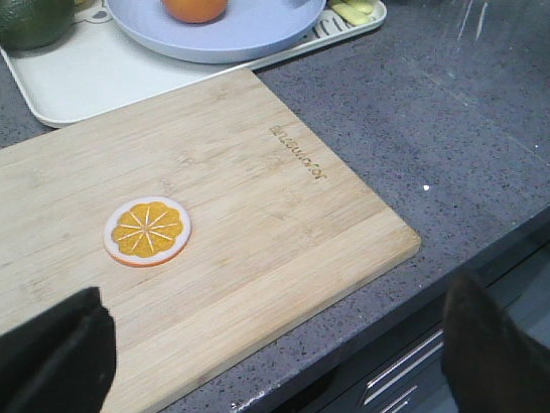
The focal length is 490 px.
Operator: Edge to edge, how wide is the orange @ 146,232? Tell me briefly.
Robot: Approximately 5.6 cm.
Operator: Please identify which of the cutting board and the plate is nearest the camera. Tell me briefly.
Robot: Should be the cutting board.
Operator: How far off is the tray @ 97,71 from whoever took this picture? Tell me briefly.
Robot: Somewhere near 46.9 cm.
